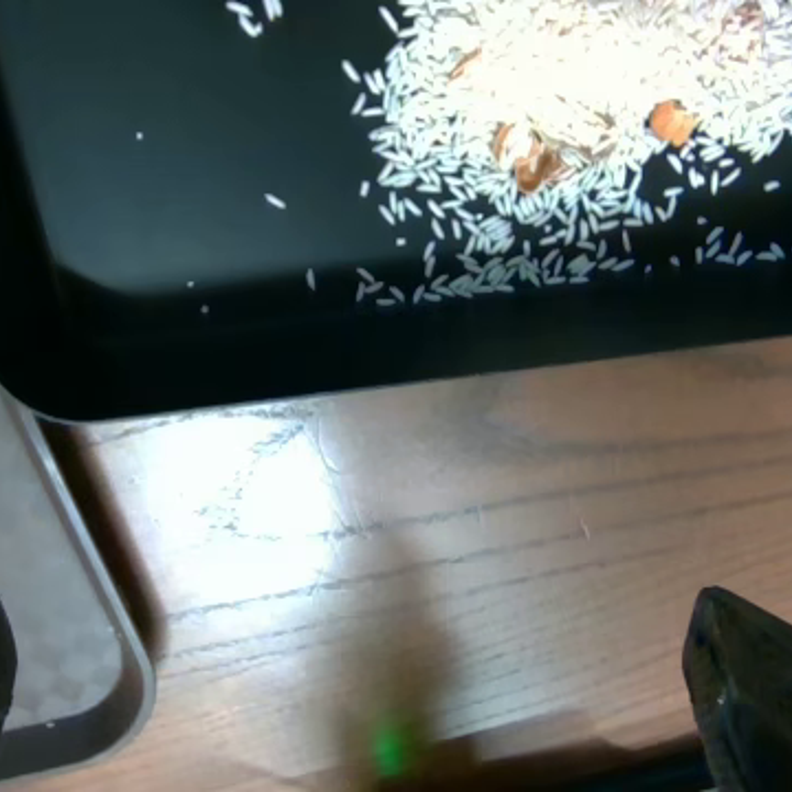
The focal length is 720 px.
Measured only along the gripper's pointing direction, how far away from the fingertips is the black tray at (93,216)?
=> About 14.2 centimeters
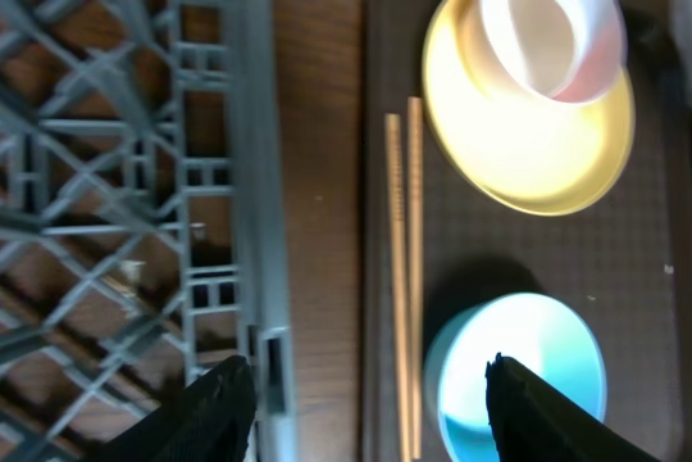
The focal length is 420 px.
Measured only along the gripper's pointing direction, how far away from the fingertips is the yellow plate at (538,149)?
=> About 24.7 centimeters
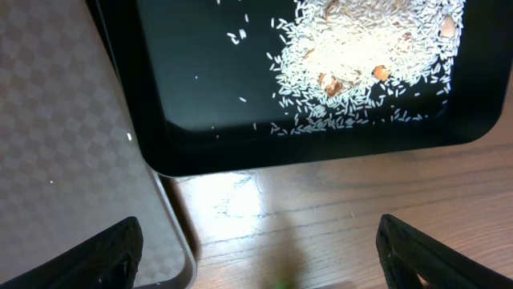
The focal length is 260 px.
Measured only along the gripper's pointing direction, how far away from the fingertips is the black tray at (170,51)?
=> About 14.8 centimeters
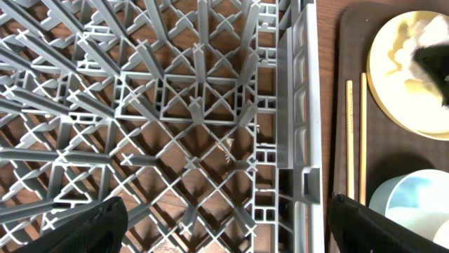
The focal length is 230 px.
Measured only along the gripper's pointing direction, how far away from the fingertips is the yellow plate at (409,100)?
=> About 22.9 centimeters
